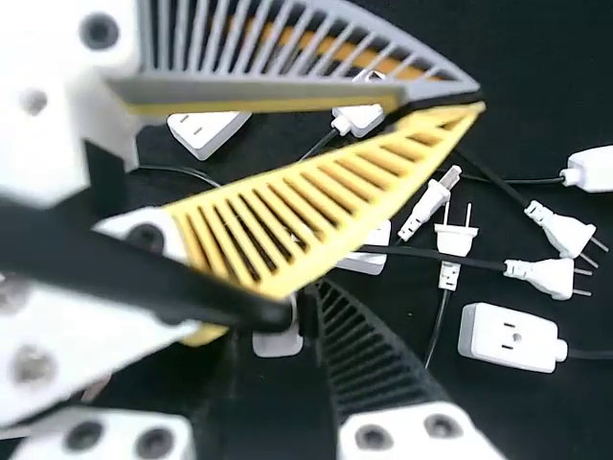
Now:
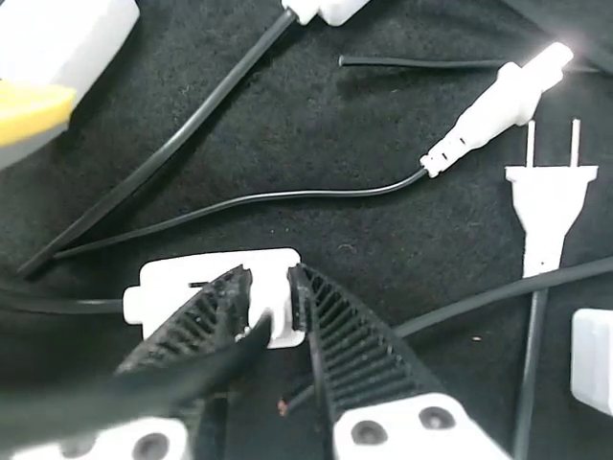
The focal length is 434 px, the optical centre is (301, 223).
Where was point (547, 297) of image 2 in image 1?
[450, 296]
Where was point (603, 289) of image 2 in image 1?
[480, 297]
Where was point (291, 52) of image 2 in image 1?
[329, 147]
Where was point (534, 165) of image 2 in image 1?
[447, 224]
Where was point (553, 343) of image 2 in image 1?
[450, 322]
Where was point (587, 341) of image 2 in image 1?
[466, 318]
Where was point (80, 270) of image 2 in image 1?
hidden
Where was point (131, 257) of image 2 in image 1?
hidden
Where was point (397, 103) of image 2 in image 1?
hidden
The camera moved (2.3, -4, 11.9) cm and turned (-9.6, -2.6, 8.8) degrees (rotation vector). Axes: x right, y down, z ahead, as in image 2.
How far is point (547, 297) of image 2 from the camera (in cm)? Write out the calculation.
In image 1: (450, 296)
Lens distortion: small
Without the rotation = (450, 296) rotated by (9.6, 2.6, -8.8) degrees = (475, 198)
Disparity in y = 198 − 297 = -99 px
Pixels from centre = 198 − 223 = -25 px
Depth = (focal length × move down − pixels from centre × move ahead) / disparity = (434 × (-4) − (-25) × 11.9) / (-99) = (-1736 − (-297.5)) / (-99) = -1438.5 / (-99) = 14.5 cm
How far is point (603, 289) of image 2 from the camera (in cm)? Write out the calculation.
In image 1: (480, 297)
Lens distortion: small
Without the rotation = (480, 297) rotated by (9.6, 2.6, -8.8) degrees = (505, 195)
Disparity in x = 505 − 603 = -98 px
Pixels from centre = 505 − 301 = 204 px
Depth = (focal length × move right − pixels from centre × move ahead) / disparity = (434 × 2.3 − 204 × 11.9) / (-98) = (998.2 − 2427.6) / (-98) = -1429.4 / (-98) = 14.6 cm
